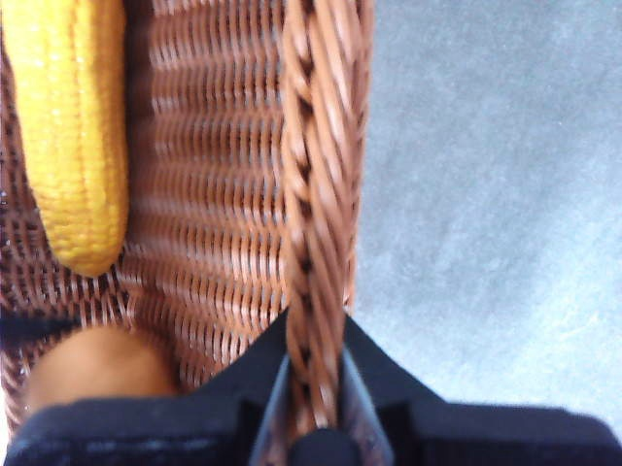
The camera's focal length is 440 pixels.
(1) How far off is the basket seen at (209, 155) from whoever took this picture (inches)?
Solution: Approximately 7.5in
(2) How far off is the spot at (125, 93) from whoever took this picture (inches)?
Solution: Approximately 8.5in
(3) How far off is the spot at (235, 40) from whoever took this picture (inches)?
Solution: Approximately 7.0in
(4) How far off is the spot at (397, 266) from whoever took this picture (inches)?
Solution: Approximately 10.8in
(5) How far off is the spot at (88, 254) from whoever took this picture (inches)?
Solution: Approximately 8.4in
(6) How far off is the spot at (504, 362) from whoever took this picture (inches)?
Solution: Approximately 10.5in
